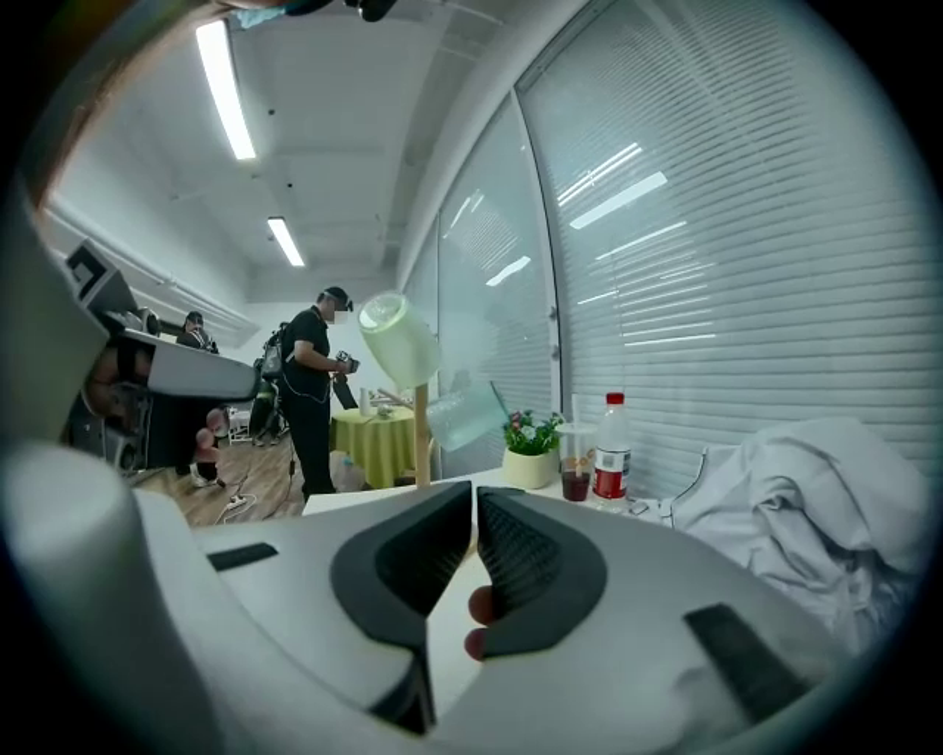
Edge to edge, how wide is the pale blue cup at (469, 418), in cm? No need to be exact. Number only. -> 7
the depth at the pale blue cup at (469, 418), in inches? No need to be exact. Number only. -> 11
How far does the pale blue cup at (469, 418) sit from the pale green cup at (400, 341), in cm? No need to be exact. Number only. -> 14
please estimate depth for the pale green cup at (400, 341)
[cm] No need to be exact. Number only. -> 21
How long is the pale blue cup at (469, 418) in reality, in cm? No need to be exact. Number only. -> 10
